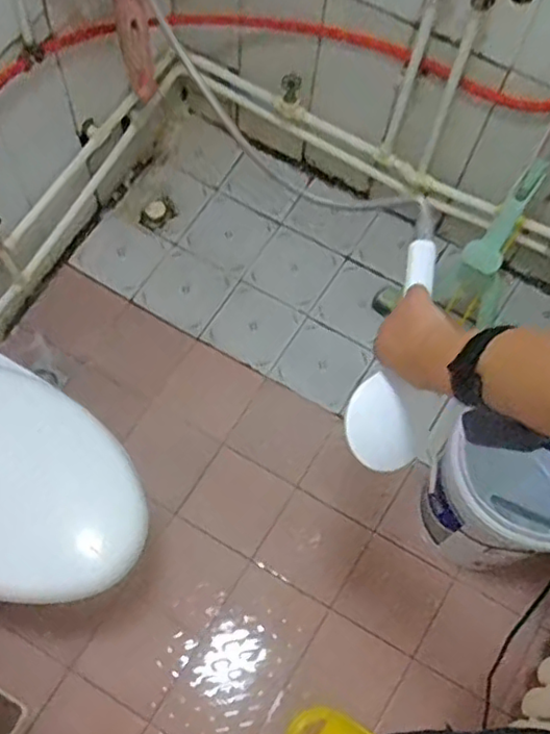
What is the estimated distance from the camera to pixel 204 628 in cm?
128.1

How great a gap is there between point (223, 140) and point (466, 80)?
62.3 centimetres

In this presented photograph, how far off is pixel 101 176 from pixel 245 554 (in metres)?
0.966

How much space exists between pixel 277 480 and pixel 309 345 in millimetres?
351

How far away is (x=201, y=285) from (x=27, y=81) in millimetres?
543

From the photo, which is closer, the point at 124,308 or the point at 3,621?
the point at 3,621

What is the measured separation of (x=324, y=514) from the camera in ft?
4.596

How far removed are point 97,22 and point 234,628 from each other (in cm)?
120.0

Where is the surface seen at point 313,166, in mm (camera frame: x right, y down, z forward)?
(84, -457, 1775)

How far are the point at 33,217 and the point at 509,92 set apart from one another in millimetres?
975

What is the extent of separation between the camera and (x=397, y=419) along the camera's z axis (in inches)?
27.10

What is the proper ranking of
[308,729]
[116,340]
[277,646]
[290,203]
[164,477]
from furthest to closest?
1. [290,203]
2. [116,340]
3. [164,477]
4. [277,646]
5. [308,729]

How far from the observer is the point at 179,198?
177.0 centimetres

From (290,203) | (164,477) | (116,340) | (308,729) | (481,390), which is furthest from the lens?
(290,203)

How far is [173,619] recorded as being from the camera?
4.214ft

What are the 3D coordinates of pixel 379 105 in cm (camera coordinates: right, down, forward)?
(21.0, -50.7, 153.7)

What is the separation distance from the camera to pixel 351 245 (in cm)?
177.0

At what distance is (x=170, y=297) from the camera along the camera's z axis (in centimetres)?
164.1

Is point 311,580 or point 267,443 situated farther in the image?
point 267,443

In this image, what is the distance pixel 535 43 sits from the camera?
1.303 metres

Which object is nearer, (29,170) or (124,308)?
(29,170)

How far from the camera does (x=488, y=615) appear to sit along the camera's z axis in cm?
129.2

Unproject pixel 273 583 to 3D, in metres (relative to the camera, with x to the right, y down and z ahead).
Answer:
(-0.005, 0.483, 1.326)
